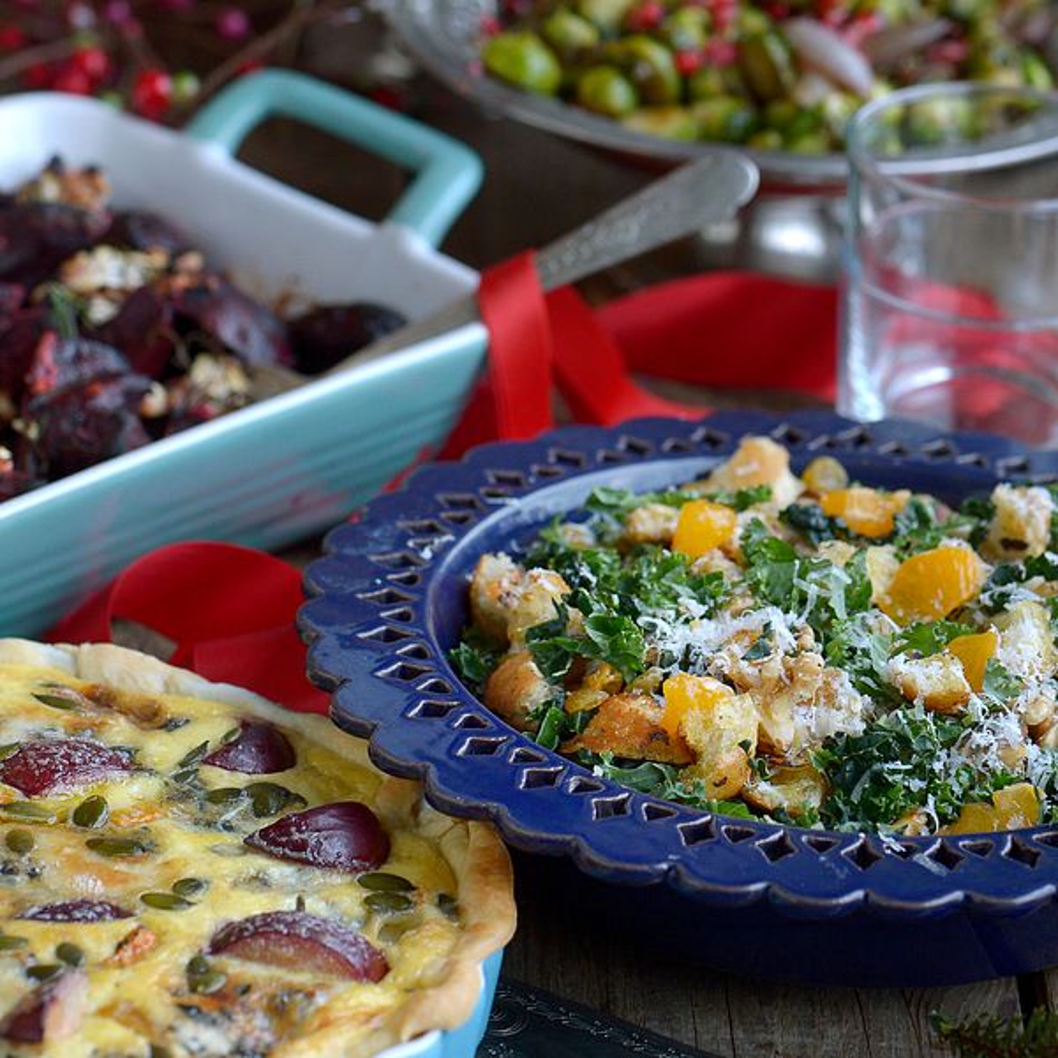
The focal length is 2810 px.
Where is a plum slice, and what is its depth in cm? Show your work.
Position in the image: (300, 946)
Opposite edges: (217, 931), (385, 960)
Span in pixels = √((385 − 217)² + (960 − 931)²) = 170 px
Actual span ≈ 4.0 cm
Depth = focal length × actual span / span in pixels = 2810 × 4.0 / 170 = 66.1 cm
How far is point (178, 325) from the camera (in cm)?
94.8
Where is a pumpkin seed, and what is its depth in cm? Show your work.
Position in the image: (117, 847)
Opposite edges: (85, 843), (149, 849)
Span in pixels = √((149 − 85)² + (849 − 843)²) = 64 px
Actual span ≈ 1.6 cm
Depth = focal length × actual span / span in pixels = 2810 × 1.6 / 64 = 70.2 cm
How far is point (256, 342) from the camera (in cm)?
95.1
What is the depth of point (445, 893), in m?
0.699
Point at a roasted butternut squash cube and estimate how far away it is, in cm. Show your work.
Position in the image: (702, 528)
Opposite edges: (672, 547), (732, 510)
Span in pixels = √((732 − 672)² + (547 − 510)²) = 70 px
Actual span ≈ 2.0 cm
Depth = focal length × actual span / span in pixels = 2810 × 2.0 / 70 = 80.3 cm
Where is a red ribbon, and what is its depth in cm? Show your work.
Position in the image: (505, 402)
Opposite edges: (66, 640), (833, 291)
Span in pixels = √((833 − 66)² + (640 − 291)²) = 843 px
Actual span ≈ 28.4 cm
Depth = focal length × actual span / span in pixels = 2810 × 28.4 / 843 = 94.7 cm
